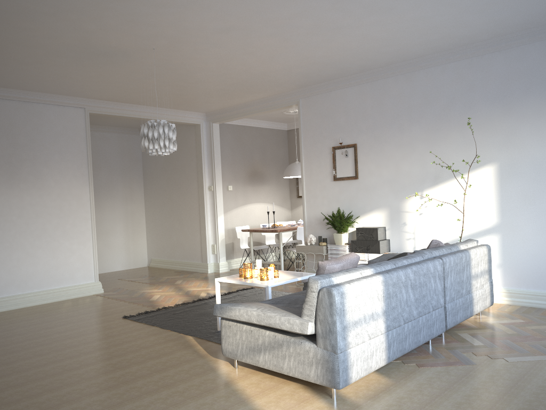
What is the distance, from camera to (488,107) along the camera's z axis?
5074 mm

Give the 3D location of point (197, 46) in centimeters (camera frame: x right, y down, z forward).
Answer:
(-76, -165, 472)

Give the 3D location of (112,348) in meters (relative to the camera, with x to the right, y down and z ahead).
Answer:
(-1.40, 1.19, 4.13)

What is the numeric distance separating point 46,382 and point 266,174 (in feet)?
21.4

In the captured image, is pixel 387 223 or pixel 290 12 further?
pixel 387 223

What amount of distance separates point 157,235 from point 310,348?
275 inches

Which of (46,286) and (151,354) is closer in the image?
(151,354)

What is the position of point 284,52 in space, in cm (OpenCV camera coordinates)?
(13, -170, 502)

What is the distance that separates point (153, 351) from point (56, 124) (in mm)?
3947

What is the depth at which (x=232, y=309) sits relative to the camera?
3.32 metres

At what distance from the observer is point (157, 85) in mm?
6165

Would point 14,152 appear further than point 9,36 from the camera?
Yes

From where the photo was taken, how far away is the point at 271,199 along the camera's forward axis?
31.2ft

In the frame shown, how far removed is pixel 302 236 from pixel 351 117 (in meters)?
2.10

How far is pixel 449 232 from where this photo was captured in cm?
544

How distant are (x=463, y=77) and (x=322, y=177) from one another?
223 centimetres

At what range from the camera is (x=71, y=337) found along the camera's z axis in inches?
180

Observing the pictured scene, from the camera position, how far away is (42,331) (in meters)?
4.84

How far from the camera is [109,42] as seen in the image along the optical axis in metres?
4.49

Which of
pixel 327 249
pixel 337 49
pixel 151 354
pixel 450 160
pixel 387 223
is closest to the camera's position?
pixel 151 354

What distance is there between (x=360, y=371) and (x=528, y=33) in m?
3.86

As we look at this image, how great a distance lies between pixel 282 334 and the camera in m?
3.08

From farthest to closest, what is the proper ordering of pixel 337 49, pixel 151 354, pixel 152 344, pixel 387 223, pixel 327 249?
pixel 327 249 → pixel 387 223 → pixel 337 49 → pixel 152 344 → pixel 151 354
